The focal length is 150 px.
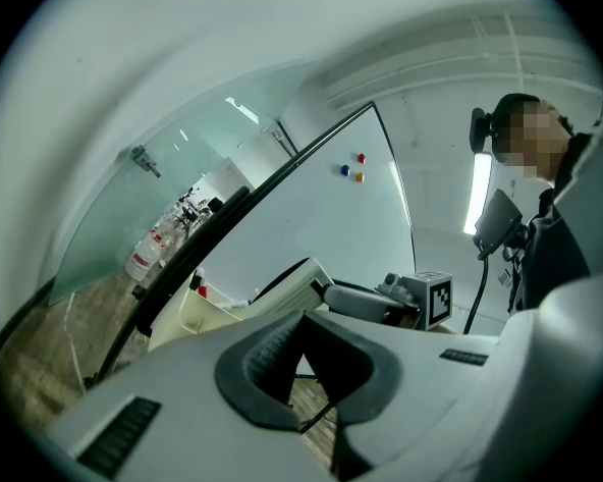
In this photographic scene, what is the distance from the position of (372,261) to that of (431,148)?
233.1 centimetres

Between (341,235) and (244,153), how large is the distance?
3.434 metres

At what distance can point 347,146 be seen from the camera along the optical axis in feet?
1.208

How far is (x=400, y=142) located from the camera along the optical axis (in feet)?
5.961

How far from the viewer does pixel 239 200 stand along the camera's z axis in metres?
0.237

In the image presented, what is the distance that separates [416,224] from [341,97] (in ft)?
9.523

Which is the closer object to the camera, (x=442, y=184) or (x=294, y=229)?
(x=294, y=229)

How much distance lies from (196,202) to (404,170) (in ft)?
13.207

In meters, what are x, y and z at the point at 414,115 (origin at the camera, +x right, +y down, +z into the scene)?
(1.487, -1.630, 1.380)

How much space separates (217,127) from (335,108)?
79.54 inches

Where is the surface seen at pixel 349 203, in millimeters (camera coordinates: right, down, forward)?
(135, -104, 408)

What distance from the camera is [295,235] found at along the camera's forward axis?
0.326m

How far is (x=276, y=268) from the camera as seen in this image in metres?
0.314

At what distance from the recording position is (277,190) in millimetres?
283

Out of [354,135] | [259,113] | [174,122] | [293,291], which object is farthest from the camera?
[259,113]

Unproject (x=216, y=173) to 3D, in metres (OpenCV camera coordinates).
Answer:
(-1.786, -1.395, 2.810)

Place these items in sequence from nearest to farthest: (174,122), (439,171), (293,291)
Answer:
(293,291) < (174,122) < (439,171)

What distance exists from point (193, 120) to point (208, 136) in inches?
9.35

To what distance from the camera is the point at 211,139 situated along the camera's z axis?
2.844 ft

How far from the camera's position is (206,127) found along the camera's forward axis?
0.721 metres

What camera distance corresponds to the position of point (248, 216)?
0.858ft

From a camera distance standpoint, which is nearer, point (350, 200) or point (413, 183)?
point (350, 200)

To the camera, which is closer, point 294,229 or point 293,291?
point 293,291
